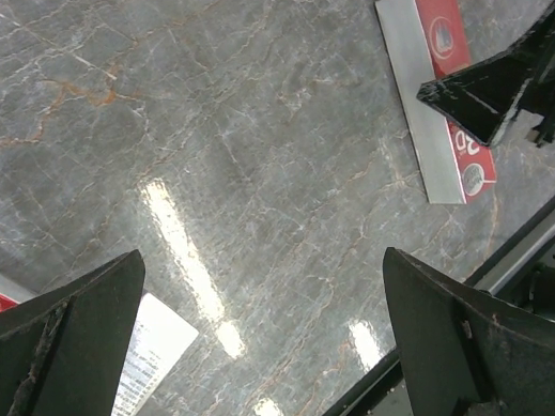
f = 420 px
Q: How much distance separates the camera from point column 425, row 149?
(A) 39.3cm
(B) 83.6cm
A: (A) 39.3cm
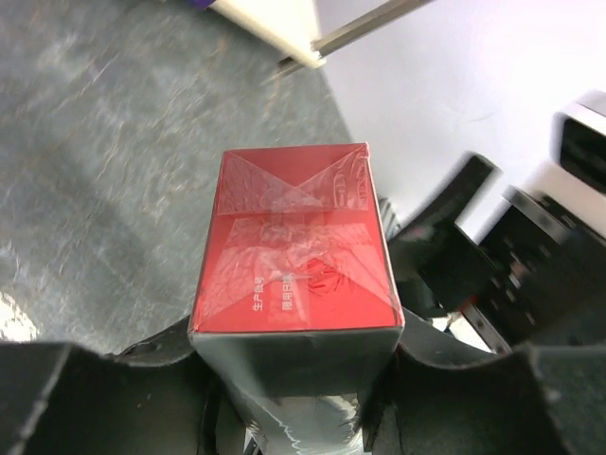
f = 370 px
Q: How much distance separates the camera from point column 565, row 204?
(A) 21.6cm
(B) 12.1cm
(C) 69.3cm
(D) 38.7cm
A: (A) 21.6cm
